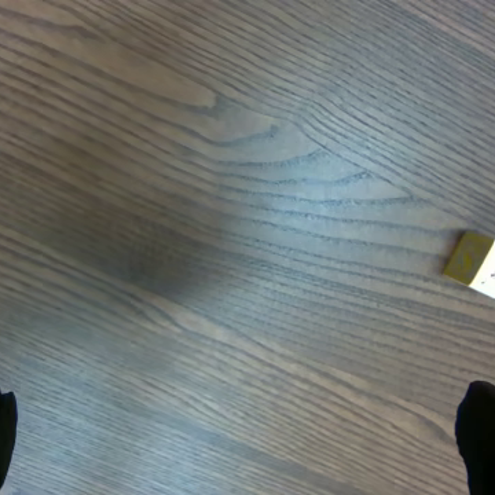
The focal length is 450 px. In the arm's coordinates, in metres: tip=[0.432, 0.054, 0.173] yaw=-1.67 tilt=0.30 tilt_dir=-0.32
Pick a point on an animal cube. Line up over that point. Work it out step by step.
Animal cube: at (488, 266)
Where the gripper would land: (198, 255)
Error right in the image ≈ 0.162 m
Error up in the image ≈ 0.000 m
Image right, in the arm's axes = (cos(yaw), sin(yaw)) = (cos(-1.67), sin(-1.67)) = (-0.099, -0.995)
Image up, in the arm's axes = (-sin(yaw), cos(yaw)) = (0.995, -0.099)
Move = error right · image right + error up · image up = 0.162 · (-0.099, -0.995) + 0.000 · (0.995, -0.099) = (-0.016, -0.161) m
Target = tip + move = (0.432, 0.054) + (-0.016, -0.161) = (0.416, -0.107) m
Distance to move = √((-0.016)² + (-0.161)²) = 0.162 m
Lined up to begin with (within 0.02 m)? 0.162 ≥ 0.02, so no
